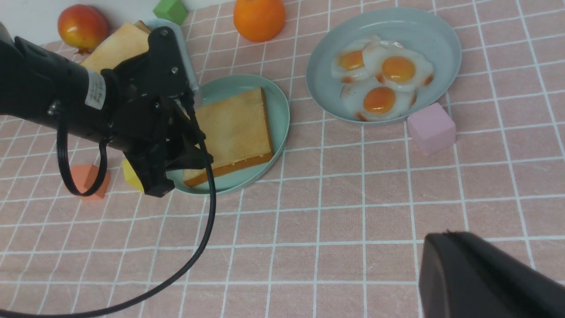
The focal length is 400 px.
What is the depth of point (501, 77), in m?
0.452
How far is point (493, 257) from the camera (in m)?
0.095
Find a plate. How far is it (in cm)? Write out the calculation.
Pixel: (408, 25)
Endpoints: (318, 103), (450, 26)
Apparent size = sqrt((450 - 318)**2 + (103 - 26)**2) = 153 px
Real size ~ 18.6 cm
Distance = focal length * real size / apparent size = 400 * 18.6 / 153 = 48.6 cm
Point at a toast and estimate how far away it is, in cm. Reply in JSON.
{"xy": [232, 119], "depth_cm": 50.8}
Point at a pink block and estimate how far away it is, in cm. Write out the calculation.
Pixel: (430, 123)
Endpoints: (422, 109), (442, 149)
Apparent size = sqrt((442 - 422)**2 + (149 - 109)**2) = 45 px
Real size ~ 4.7 cm
Distance = focal length * real size / apparent size = 400 * 4.7 / 45 = 41.8 cm
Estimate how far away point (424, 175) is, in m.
0.419
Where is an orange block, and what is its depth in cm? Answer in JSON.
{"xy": [85, 171], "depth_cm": 52.1}
